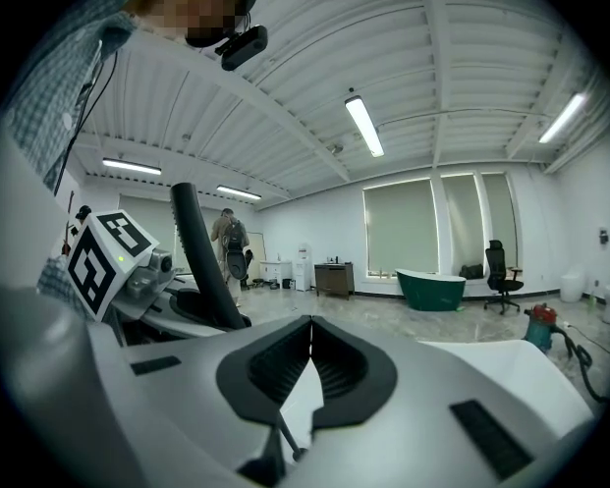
The green tub located at x=432, y=288 or the point at x=394, y=287, farther from camera?

The point at x=394, y=287

Between the point at x=249, y=250 and the point at x=184, y=162, which is further from where the shot was taken?

The point at x=249, y=250

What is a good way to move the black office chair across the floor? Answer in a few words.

Roll it on its wheels.

How far are the point at x=184, y=162 and the green tub located at x=432, y=288 from each other? [feet] Round it.

16 feet

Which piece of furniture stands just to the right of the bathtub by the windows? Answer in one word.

Chair

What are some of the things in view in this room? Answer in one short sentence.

There is a green bathtub, a black office chair, a red vacuum-like machine with a hose, a dark cabinet, ceiling lights, and a person with a backpack.

i need the depth for the point at x=295, y=188
[feet] Round it.

13 feet

